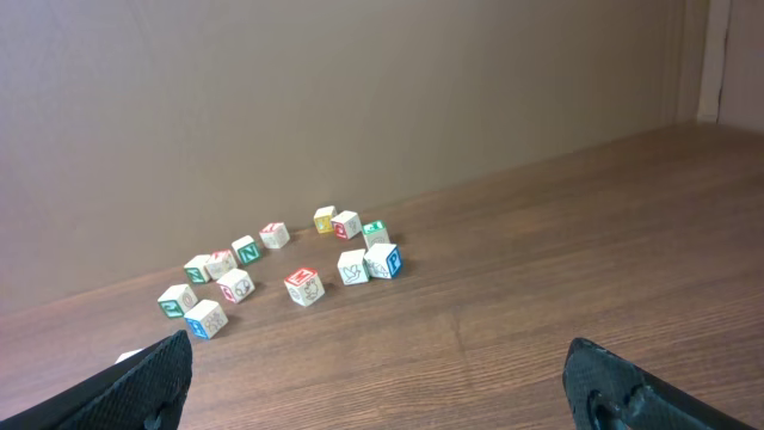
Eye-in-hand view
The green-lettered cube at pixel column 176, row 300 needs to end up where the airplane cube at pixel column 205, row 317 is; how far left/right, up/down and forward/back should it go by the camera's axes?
right by 6.3 cm; down by 0.6 cm; back by 5.5 cm
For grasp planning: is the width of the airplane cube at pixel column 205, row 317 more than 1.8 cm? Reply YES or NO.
YES
